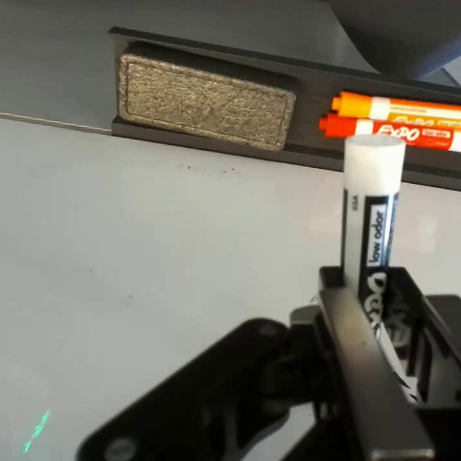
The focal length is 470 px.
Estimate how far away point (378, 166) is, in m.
0.133
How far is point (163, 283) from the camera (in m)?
0.246
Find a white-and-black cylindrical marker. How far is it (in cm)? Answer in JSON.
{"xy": [372, 151], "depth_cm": 13.1}
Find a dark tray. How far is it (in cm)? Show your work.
Location: (438, 168)
Edge pixels: (297, 164), (315, 63)
Size in pixels = sqrt((315 - 297)^2 + (164 - 63)^2) = 103 px
Actual size: about 7.9 cm
Distance from the camera = focal length * actual size / size in pixels = 470 * 7.9 / 103 = 36.0 cm
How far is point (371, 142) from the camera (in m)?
0.135
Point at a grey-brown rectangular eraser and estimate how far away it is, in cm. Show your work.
Location: (188, 93)
Edge pixels: (118, 79), (292, 114)
Size in pixels = sqrt((292 - 118)^2 + (114 - 79)^2) = 177 px
Actual size: about 12.7 cm
Distance from the camera = focal length * actual size / size in pixels = 470 * 12.7 / 177 = 33.7 cm
